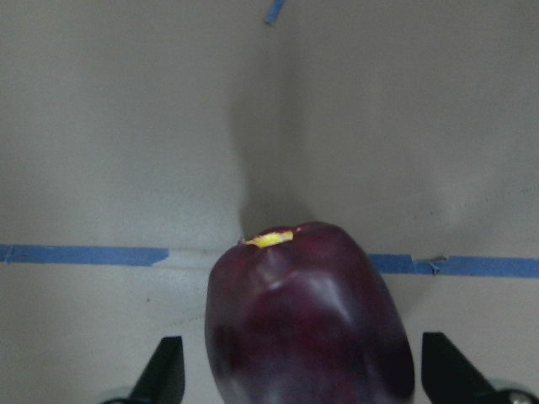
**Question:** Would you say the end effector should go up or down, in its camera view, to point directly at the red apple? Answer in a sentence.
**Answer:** It has to go up to point at the red apple.

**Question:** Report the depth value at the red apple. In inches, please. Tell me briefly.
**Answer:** About 4.7 inches from the camera.

